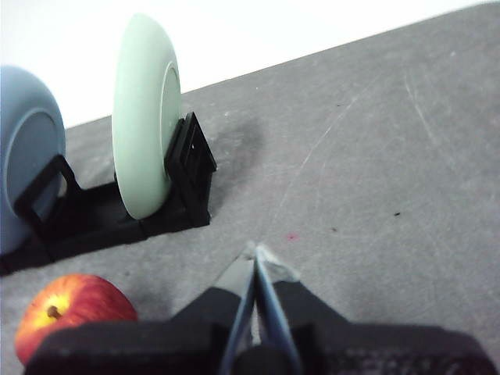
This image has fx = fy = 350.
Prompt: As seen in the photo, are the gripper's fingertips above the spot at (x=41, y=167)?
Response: no

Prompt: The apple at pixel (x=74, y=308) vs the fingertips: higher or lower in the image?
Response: lower

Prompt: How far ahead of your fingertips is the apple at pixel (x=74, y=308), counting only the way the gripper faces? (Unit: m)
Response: 0.063m

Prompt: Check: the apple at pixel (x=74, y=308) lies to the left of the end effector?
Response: yes

